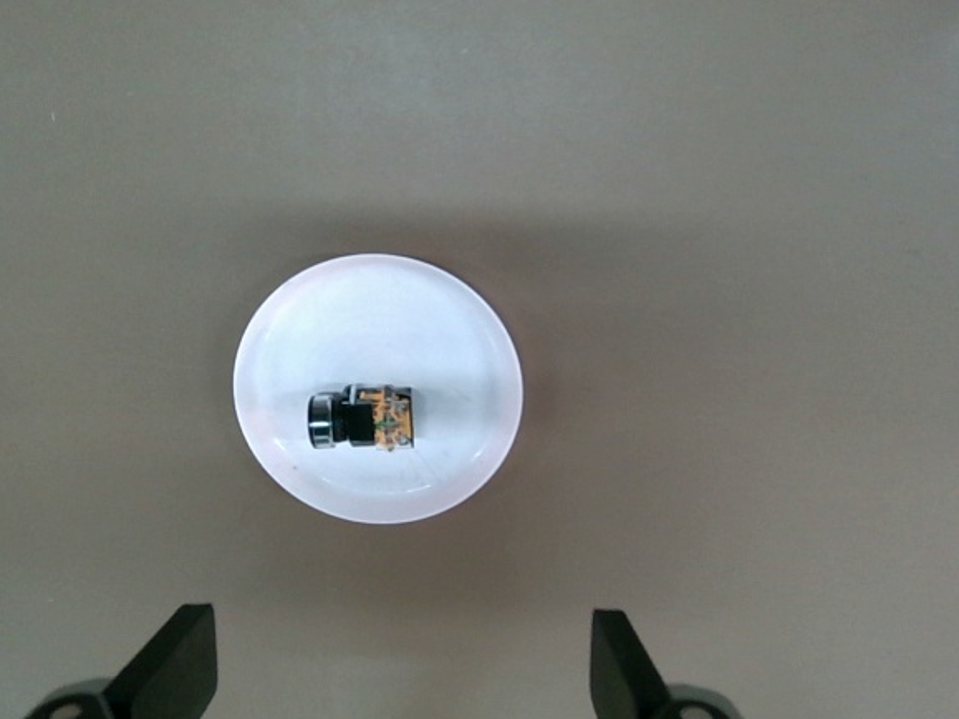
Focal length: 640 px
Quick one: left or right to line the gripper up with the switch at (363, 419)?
left
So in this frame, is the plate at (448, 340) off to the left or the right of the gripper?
right
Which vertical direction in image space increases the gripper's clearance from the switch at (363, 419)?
down
